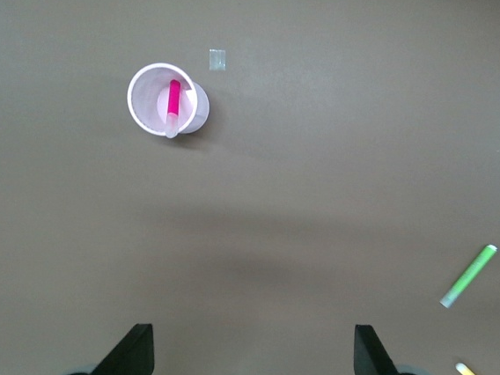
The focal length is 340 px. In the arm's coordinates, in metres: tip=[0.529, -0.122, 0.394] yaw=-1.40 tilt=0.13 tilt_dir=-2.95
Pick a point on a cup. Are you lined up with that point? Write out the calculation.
Cup: at (147, 107)
Spot straight below the gripper: (269, 189)
Gap right in the image ≈ -0.177 m
Gap up in the image ≈ 0.131 m
Image right, in the arm's axes = (cos(yaw), sin(yaw)) = (cos(-1.40), sin(-1.40)) = (0.170, -0.985)
Image up, in the arm's axes = (-sin(yaw), cos(yaw)) = (0.985, 0.170)
Move = gap right × image right + gap up × image up = -0.177 × (0.170, -0.985) + 0.131 × (0.985, 0.170) = (0.099, 0.197) m
New position = tip + move = (0.529, -0.122) + (0.099, 0.197) = (0.628, 0.075) m
Length of the move = √(0.099² + 0.197²) = 0.220 m
Lined up (within 0.02 m)? 0.220 ≥ 0.02, so no
